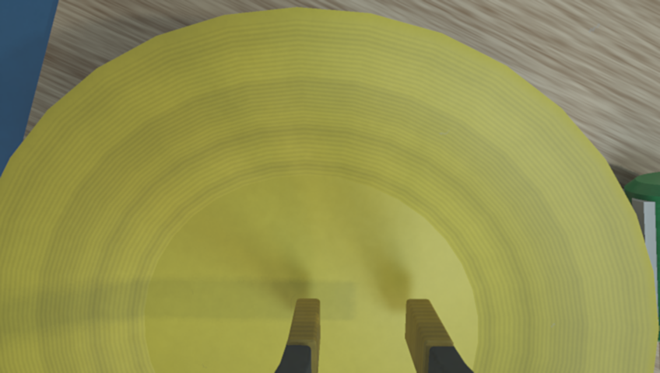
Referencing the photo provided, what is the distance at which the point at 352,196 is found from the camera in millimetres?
118

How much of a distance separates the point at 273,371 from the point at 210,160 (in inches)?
3.66

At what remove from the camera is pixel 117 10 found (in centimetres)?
11.2

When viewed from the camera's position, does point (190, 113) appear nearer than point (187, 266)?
Yes

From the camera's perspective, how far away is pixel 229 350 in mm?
132

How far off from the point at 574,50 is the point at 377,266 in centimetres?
10.5

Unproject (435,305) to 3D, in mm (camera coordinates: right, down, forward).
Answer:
(43, 48, 126)

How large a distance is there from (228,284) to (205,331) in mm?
24

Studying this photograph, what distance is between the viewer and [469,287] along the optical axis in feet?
0.407

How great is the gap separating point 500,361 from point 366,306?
0.058m

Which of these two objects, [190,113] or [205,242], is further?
[205,242]

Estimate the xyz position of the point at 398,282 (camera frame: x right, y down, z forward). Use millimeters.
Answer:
(27, 38, 124)

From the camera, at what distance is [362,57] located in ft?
0.309

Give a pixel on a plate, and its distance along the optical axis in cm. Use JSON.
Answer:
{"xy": [315, 201], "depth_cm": 11.9}

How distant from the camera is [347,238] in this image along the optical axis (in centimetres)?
12.2

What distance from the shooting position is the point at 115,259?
121 millimetres

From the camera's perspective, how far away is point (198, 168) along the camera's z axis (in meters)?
0.114
